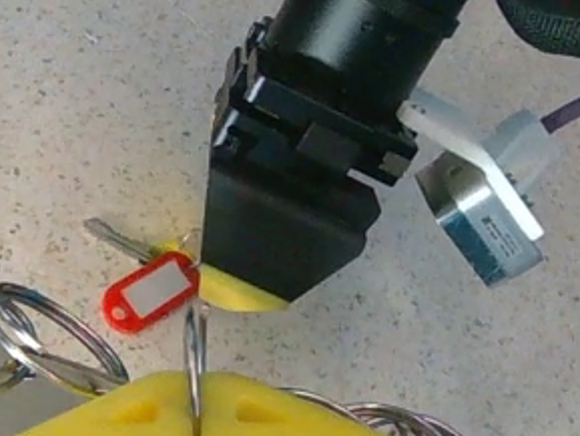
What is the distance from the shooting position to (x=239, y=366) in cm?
33.8

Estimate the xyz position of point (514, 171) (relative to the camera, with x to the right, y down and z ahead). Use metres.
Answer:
(0.079, -0.017, 0.293)

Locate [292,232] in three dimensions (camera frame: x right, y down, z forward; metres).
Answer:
(0.000, 0.004, 0.266)

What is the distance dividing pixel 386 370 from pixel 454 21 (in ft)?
0.60

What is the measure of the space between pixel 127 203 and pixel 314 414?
10.97 inches

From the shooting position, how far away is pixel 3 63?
0.35m

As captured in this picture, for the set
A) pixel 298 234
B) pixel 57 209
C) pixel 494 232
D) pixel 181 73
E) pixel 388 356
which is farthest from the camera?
pixel 181 73

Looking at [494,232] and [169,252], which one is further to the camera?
[169,252]

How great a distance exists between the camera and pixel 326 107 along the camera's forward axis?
0.815 ft

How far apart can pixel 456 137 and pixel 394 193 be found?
6.44 inches

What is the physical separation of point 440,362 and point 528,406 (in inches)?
2.06

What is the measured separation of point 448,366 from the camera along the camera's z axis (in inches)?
15.73

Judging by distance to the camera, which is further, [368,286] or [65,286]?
[368,286]

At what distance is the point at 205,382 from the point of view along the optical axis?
8.8 centimetres

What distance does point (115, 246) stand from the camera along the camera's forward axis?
0.33m

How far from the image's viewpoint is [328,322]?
14.77 inches

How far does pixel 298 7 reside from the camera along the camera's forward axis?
251 mm

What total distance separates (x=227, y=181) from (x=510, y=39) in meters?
0.42

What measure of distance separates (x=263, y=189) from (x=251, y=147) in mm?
15

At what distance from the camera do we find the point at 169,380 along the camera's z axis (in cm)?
8.9

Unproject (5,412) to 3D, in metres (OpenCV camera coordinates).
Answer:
(-0.046, 0.031, 0.126)

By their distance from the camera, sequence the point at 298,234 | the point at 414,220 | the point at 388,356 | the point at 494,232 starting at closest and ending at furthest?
1. the point at 298,234
2. the point at 494,232
3. the point at 388,356
4. the point at 414,220

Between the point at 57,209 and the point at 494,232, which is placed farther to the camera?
the point at 57,209
